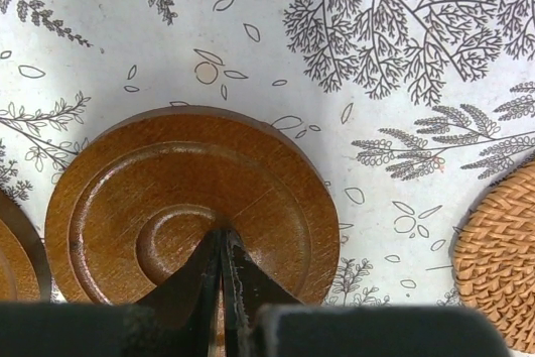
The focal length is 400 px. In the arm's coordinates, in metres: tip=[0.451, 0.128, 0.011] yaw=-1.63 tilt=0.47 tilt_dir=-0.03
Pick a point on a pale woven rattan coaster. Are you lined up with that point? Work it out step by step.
Pale woven rattan coaster: pixel (507, 247)
Spot straight below the gripper: (221, 232)
Gap right in the image ~ 0.109 m
Gap up in the image ~ -0.004 m
Image right, in the arm's axes = (cos(yaw), sin(yaw)) = (cos(-1.63), sin(-1.63)) = (-0.059, -0.998)
Image up, in the arm's axes = (-sin(yaw), cos(yaw)) = (0.998, -0.059)
Move = gap right * image right + gap up * image up = 0.109 * (-0.059, -0.998) + (-0.004) * (0.998, -0.059) = (-0.010, -0.109) m
Target = tip + move = (0.451, 0.128) + (-0.010, -0.109) = (0.441, 0.019) m
Distance to move = sqrt((-0.010)**2 + (-0.109)**2) = 0.109 m
Lined up (within 0.02 m)? 0.109 >= 0.02, so no
